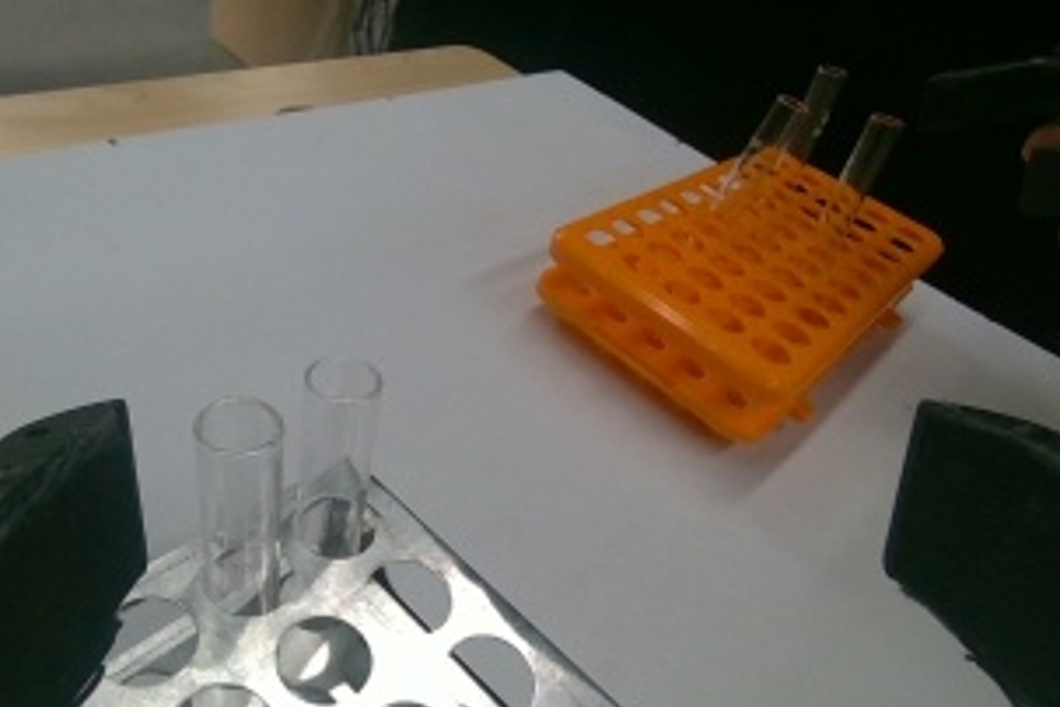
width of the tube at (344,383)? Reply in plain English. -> Around 1.3 centimeters, I'd say.
